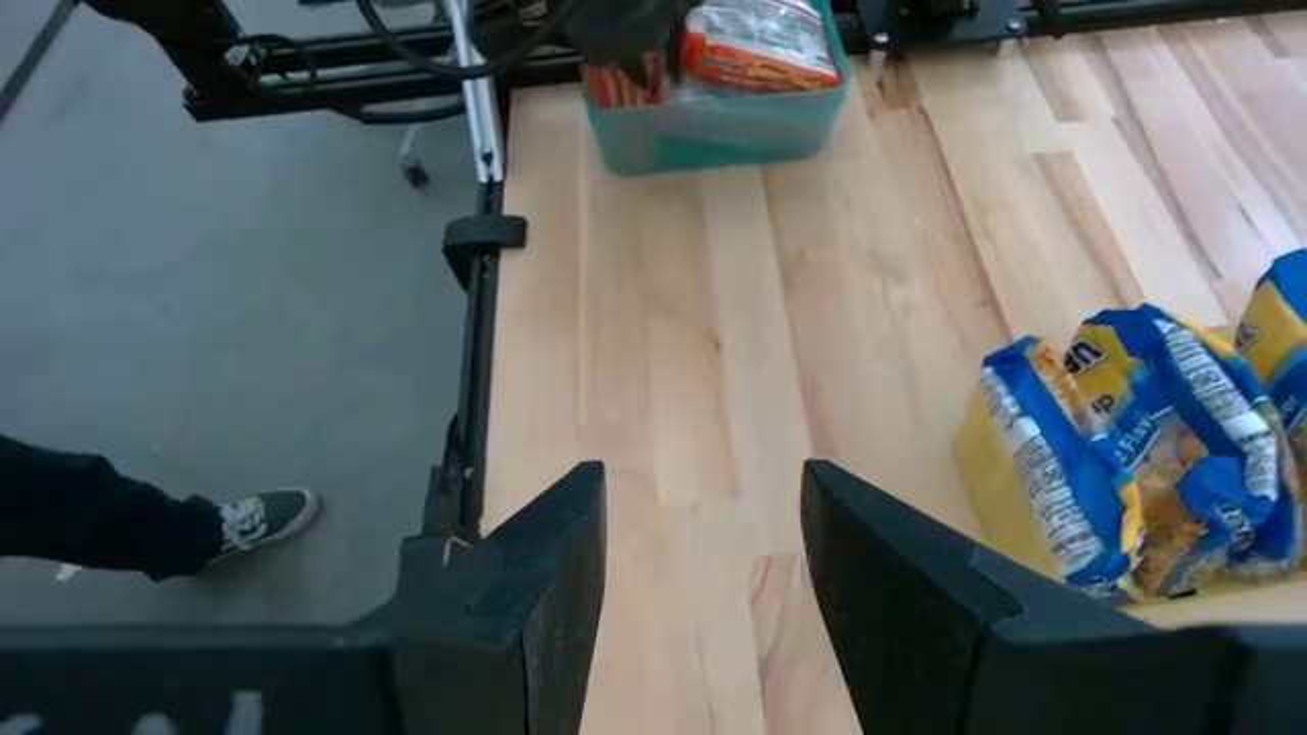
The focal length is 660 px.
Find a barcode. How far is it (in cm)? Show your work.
Location: (1214, 388)
Endpoints: (1183, 329), (1277, 492)
Size in the image = √((1277 - 1183)² + (492 - 329)²) = 188 px
Physical size ≈ 7.1 cm
Distance from the camera = focal length × physical size / size in the image = 660 × 7.1 / 188 = 24.9 cm
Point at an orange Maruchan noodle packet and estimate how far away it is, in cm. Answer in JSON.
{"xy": [756, 47], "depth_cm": 42.8}
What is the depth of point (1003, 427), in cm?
30.1
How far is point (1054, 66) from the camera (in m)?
0.54
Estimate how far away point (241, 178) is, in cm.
179.7
